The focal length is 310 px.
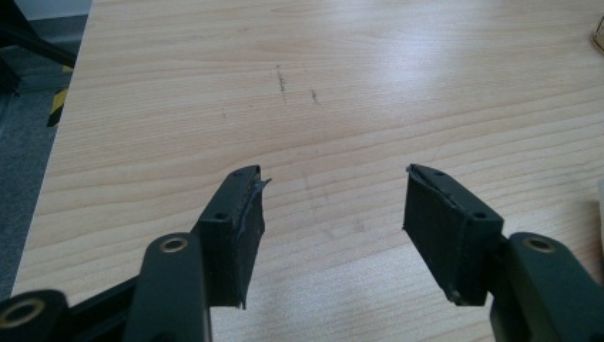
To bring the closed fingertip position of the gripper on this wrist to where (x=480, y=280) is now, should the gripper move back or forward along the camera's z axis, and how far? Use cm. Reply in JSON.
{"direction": "back", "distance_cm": 4.0}

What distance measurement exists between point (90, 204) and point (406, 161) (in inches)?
7.20

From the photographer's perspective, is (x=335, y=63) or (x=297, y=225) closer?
(x=297, y=225)

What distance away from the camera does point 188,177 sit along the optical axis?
0.591ft

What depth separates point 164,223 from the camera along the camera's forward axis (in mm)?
164

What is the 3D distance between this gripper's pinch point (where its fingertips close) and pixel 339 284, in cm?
5.7

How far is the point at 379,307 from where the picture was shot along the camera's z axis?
0.462 feet

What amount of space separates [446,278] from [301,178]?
0.361ft

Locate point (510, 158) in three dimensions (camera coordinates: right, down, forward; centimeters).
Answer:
(12.9, -0.8, 18.9)

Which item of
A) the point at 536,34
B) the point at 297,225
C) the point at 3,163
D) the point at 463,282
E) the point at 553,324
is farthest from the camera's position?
the point at 3,163

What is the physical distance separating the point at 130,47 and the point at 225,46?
78 mm

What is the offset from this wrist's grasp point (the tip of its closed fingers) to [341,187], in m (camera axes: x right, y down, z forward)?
(0.013, 0.002, 0.063)

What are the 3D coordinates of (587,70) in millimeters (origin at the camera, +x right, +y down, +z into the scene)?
(221, -78, 238)

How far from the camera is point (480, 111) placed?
0.697 ft

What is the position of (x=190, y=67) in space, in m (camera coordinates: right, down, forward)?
(-0.086, -0.079, 0.236)

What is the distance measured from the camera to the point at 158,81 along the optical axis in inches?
8.93

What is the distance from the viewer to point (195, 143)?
0.638ft

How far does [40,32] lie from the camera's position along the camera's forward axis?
1174 mm

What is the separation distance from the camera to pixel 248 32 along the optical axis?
0.863 ft

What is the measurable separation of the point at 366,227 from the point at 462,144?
88 mm

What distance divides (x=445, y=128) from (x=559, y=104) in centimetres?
9.0

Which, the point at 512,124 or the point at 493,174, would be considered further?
the point at 512,124

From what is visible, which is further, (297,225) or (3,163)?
(3,163)

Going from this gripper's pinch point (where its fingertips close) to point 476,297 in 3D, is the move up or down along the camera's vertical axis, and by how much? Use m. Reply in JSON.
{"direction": "down", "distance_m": 0.024}

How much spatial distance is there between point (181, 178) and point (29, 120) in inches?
51.75

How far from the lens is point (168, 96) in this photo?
8.60 inches

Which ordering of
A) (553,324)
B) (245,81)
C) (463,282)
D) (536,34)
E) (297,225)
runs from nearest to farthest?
(553,324) → (463,282) → (297,225) → (245,81) → (536,34)
